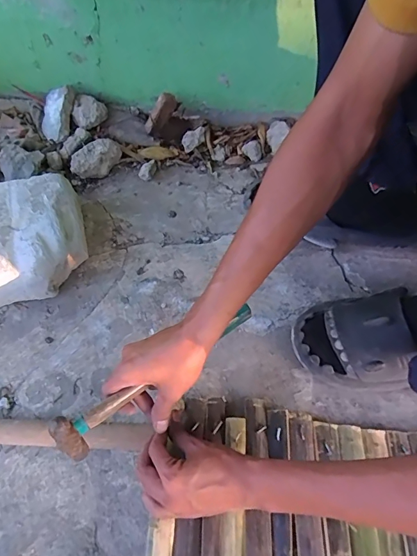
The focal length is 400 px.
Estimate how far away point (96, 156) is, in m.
0.763
